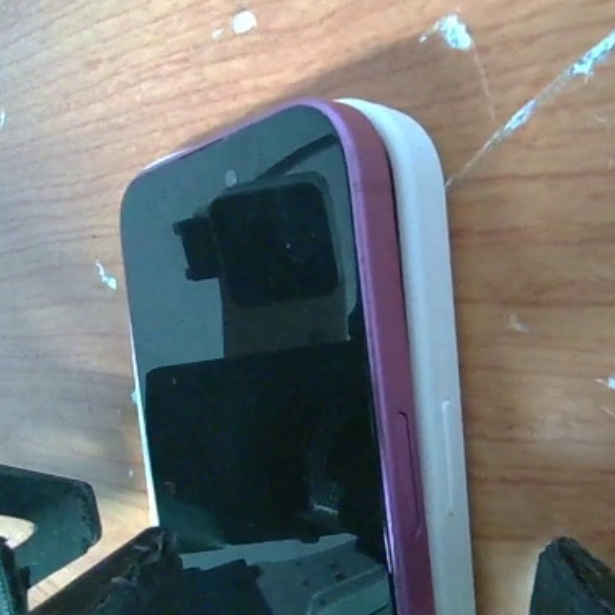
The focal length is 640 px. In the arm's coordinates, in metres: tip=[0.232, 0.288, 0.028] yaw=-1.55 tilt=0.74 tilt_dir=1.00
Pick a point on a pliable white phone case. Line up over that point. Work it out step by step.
Pliable white phone case: at (416, 173)
Going straight down, the gripper lands at: (367, 556)
Gap right in the image ≈ 0.004 m
Gap up in the image ≈ 0.057 m
Image right, in the arm's axes = (cos(yaw), sin(yaw)) = (cos(-1.55), sin(-1.55)) = (0.021, -1.000)
Image up, in the arm's axes = (-sin(yaw), cos(yaw)) = (1.000, 0.021)
Move = gap right * image right + gap up * image up = 0.004 * (0.021, -1.000) + 0.057 * (1.000, 0.021) = (0.057, -0.003) m
Goal = tip + move = (0.232, 0.288) + (0.057, -0.003) = (0.289, 0.285) m
Length of the move = sqrt(0.057^2 + (-0.003)^2) = 0.057 m
Lined up before the move (within 0.02 m)? 0.057 >= 0.02, so no
